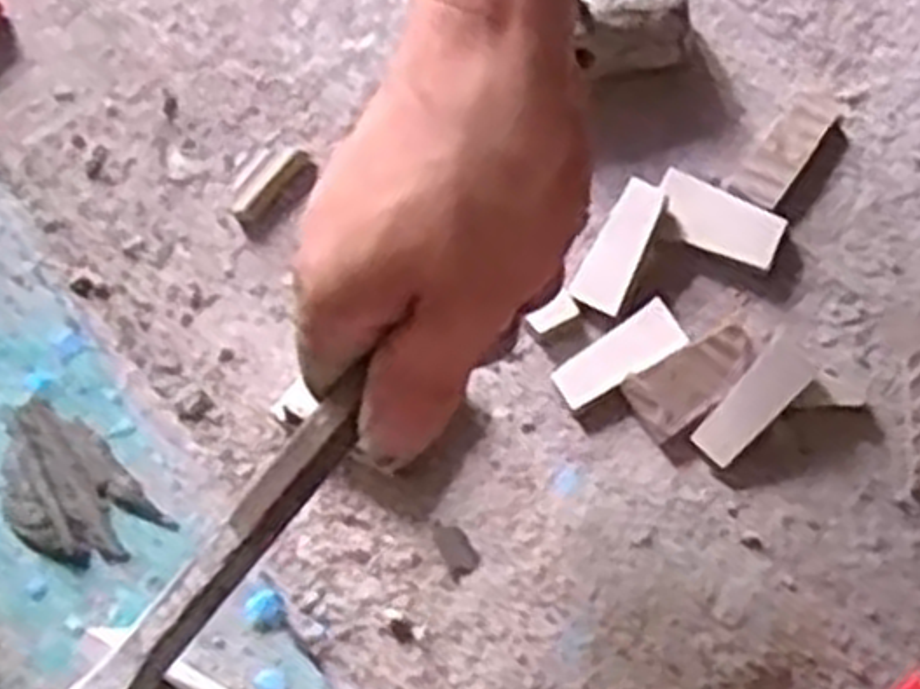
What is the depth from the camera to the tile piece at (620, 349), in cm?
48.4
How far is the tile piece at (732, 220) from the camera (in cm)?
48.9
